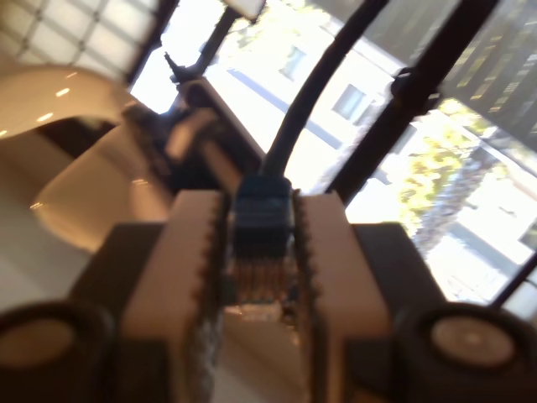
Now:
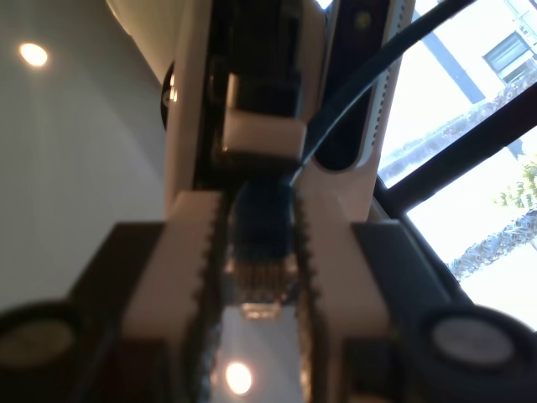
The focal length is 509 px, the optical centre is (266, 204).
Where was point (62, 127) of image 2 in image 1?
out of view
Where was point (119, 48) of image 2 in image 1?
out of view
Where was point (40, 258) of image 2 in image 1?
out of view
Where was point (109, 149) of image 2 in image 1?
out of view
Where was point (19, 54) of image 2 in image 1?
out of view
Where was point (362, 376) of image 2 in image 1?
on the gripper
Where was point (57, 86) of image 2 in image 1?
out of view
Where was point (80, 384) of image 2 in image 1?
on the gripper
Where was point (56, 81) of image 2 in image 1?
out of view
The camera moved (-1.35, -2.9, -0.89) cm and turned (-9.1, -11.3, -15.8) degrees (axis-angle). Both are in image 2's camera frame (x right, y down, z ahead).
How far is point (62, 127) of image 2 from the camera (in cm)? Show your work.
In image 1: out of view, so can't triangulate
Estimated depth ≈ 230.7 cm
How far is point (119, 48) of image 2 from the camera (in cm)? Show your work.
In image 1: out of view, so can't triangulate
Estimated depth ≈ 255.2 cm
